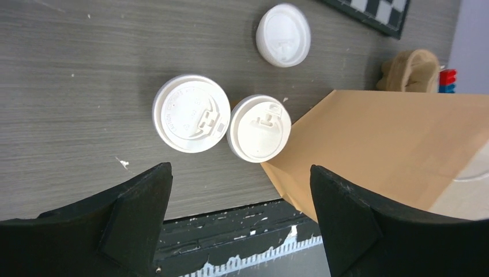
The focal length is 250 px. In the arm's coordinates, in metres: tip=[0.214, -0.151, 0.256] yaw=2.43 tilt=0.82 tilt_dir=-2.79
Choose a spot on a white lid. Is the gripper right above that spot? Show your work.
White lid: pixel (284, 31)
Where the gripper would land: (181, 135)
Offset right in the image ~ 0.183 m
Offset up in the image ~ 0.143 m
Image right, in the arm's axes = (cos(yaw), sin(yaw)) = (cos(2.43), sin(2.43)) = (-0.757, 0.653)
Image up, in the arm's axes = (-sin(yaw), cos(yaw)) = (-0.653, -0.757)
Move = offset right * image right + offset up * image up = 0.183 * (-0.757, 0.653) + 0.143 * (-0.653, -0.757) = (-0.232, 0.011) m
New position = tip + move = (0.214, -0.151) + (-0.232, 0.011) = (-0.018, -0.140) m
Length of the move = sqrt((-0.232)**2 + 0.011**2) = 0.232 m
Lined up (within 0.02 m)? 0.232 >= 0.02, so no
